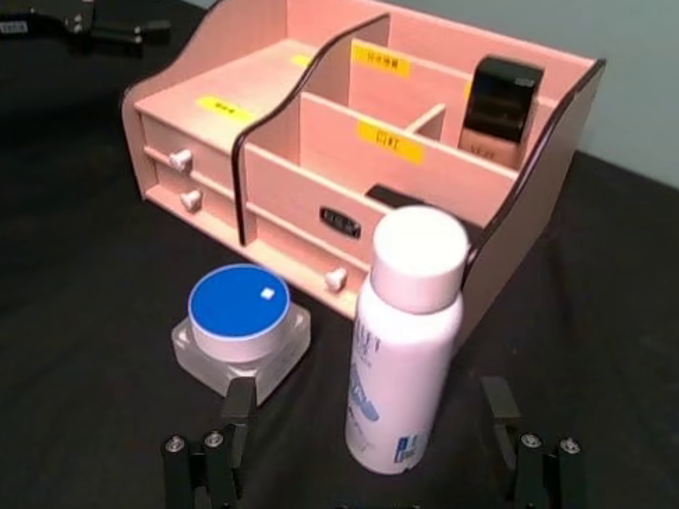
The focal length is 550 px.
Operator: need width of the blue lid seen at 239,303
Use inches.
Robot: 2.1 in
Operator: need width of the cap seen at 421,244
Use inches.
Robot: 1.3 in
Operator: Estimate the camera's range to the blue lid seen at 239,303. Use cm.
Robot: 29.1 cm
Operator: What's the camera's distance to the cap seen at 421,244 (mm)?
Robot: 202 mm
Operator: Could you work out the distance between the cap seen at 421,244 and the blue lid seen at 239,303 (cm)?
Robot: 12.7 cm
